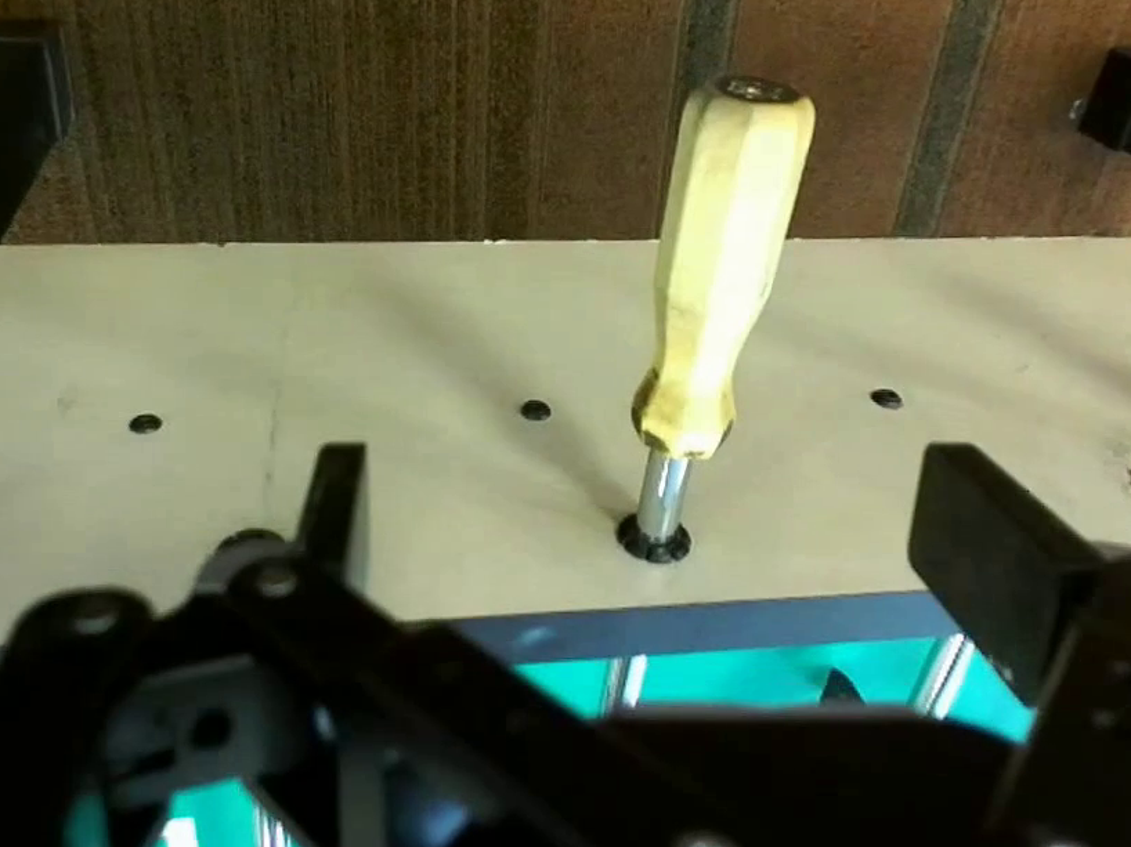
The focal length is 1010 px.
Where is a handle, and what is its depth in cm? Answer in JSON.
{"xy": [750, 118], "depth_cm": 27.3}
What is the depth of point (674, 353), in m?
0.32
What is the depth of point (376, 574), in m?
0.35
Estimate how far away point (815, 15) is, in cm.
111.5
